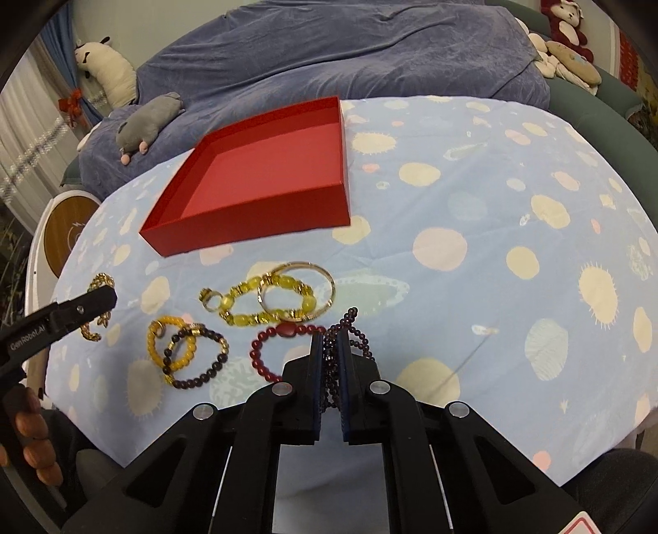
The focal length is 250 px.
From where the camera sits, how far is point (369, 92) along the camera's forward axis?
0.691 meters

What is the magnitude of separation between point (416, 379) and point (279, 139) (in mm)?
385

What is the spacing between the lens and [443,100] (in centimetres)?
36.1

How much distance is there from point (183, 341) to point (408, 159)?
0.311 m

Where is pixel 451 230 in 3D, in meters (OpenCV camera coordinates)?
(0.107, -0.040, 0.204)

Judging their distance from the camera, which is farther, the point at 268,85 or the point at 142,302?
the point at 268,85

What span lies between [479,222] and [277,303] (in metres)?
0.194

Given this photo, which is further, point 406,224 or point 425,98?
point 425,98

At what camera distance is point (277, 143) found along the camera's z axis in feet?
1.173

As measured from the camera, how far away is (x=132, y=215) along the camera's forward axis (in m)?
0.377

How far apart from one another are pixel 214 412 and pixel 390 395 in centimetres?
5.1

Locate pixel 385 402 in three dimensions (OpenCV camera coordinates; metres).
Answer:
(0.016, 0.036, 0.065)

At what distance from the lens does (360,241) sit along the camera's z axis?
0.219 meters

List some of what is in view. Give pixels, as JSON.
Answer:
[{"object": "dark garnet bead strand", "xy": [332, 355]}]

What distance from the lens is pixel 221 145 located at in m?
0.380

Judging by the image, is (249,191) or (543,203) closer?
(543,203)

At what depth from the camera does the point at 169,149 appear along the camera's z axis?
0.802 m

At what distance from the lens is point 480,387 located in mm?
134
